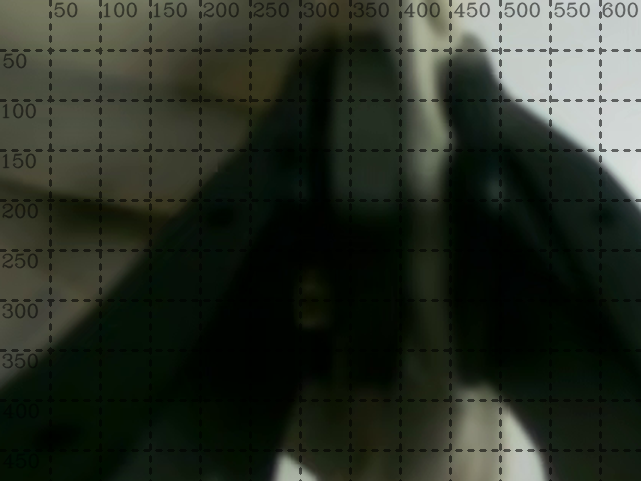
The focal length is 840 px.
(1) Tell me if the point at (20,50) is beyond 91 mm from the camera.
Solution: yes
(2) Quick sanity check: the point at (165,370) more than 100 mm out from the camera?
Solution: no
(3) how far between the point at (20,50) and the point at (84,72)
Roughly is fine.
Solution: roughly 9 mm
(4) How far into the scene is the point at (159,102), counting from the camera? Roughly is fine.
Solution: roughly 131 mm
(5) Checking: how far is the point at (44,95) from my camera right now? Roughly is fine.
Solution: roughly 130 mm
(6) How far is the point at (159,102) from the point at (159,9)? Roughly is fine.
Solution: roughly 14 mm
